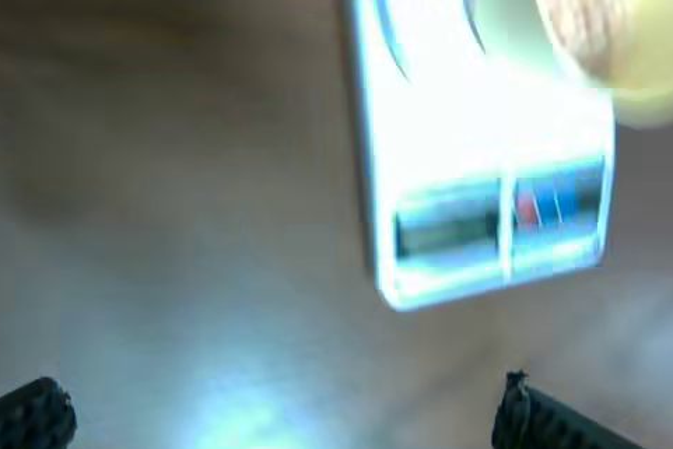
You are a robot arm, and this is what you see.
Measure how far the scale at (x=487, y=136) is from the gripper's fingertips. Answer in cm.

I estimate 19.1 centimetres.

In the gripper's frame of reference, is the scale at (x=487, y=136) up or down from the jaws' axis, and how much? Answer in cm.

It's 2.4 centimetres up.

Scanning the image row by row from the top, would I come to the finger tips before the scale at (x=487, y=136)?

No.

